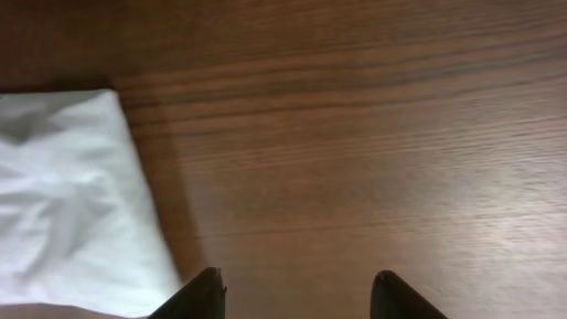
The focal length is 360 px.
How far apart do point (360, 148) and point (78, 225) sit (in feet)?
0.581

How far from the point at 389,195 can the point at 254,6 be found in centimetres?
12.4

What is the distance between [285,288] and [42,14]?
21.1 cm

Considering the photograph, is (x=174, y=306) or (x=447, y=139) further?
(x=447, y=139)

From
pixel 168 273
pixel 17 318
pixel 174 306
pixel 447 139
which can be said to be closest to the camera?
pixel 174 306

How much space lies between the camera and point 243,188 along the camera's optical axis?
21.3 centimetres

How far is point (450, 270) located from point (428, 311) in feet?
0.550

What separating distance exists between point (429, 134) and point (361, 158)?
0.124 ft

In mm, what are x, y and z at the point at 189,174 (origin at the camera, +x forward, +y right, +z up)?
(215, -56, -9)

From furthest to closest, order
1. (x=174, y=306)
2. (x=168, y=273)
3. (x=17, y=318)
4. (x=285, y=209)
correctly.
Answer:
1. (x=17, y=318)
2. (x=168, y=273)
3. (x=285, y=209)
4. (x=174, y=306)

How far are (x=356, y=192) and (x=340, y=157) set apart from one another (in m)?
0.024

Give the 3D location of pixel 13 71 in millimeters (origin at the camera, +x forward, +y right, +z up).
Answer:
(206, -152, 50)

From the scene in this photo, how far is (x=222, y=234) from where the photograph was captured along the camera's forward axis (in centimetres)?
22.8

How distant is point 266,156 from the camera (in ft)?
0.664

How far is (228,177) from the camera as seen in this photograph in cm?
21.1

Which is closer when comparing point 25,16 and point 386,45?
point 386,45

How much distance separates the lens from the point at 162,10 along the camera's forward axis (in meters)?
0.180

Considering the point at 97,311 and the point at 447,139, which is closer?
the point at 447,139

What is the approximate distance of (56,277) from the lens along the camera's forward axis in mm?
242

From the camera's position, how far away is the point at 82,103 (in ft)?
0.648

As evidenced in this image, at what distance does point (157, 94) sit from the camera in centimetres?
19.8

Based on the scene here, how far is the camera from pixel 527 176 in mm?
185

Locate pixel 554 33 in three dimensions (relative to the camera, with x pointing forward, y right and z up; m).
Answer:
(0.157, 0.124, 0.058)
